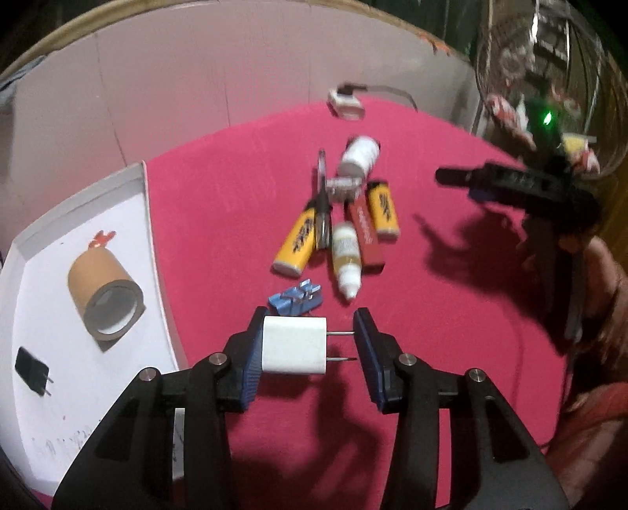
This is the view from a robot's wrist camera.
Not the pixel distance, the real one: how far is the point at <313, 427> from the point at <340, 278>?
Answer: 3.9 in.
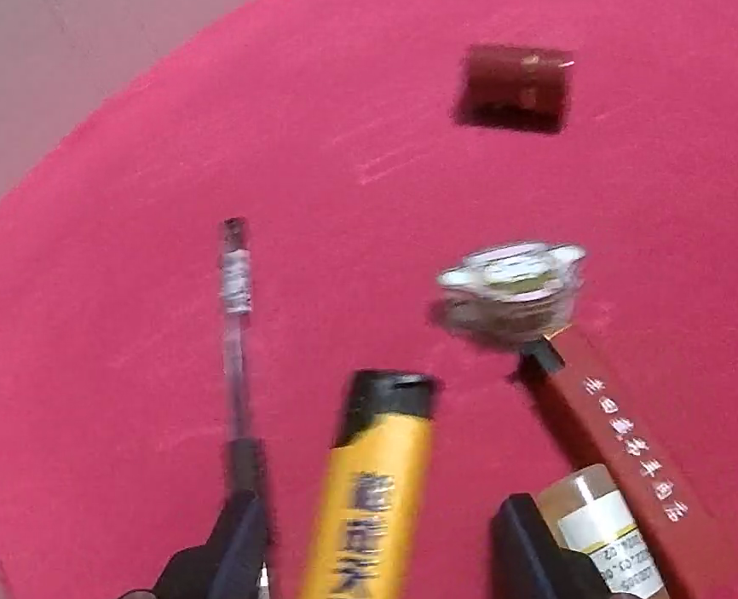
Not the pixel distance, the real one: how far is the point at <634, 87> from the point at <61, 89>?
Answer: 12.3 in.
